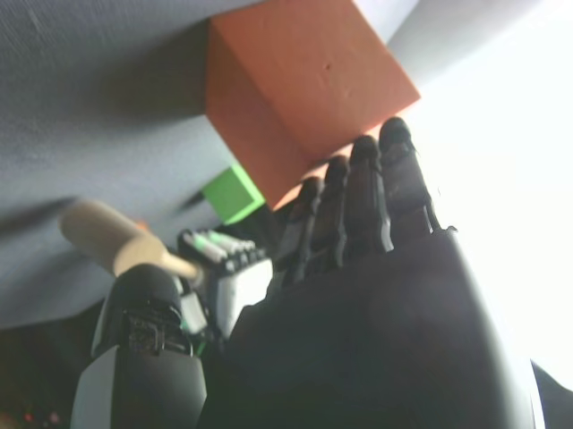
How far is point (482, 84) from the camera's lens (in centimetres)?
48.7

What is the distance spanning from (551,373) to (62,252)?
39.23 inches

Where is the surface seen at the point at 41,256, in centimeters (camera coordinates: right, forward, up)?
(-26.8, 29.3, -2.9)

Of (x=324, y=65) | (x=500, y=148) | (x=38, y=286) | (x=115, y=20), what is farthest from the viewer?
(x=500, y=148)

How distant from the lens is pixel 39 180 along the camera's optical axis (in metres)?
0.192

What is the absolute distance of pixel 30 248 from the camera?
26.4 cm

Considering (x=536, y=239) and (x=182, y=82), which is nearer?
(x=182, y=82)

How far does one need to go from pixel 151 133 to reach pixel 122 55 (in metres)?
0.083

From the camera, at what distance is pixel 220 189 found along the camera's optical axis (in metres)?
0.411

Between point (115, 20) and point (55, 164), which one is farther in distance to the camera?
point (55, 164)

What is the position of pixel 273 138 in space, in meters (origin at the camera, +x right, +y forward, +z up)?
(-0.020, 0.183, 0.056)

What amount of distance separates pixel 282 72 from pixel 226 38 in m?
0.035

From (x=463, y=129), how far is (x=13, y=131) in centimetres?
61.5

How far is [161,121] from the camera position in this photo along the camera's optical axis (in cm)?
22.2

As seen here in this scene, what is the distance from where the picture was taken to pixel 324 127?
0.171 meters

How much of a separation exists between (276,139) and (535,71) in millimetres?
477

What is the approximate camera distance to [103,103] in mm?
169

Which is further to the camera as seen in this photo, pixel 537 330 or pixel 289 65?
pixel 537 330

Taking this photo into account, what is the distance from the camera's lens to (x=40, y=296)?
1.303ft

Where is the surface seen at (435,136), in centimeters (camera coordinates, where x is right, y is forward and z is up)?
(25.8, 58.9, 18.4)

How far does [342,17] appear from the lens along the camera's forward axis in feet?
0.628

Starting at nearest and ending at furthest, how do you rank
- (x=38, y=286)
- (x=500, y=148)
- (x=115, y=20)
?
(x=115, y=20)
(x=38, y=286)
(x=500, y=148)
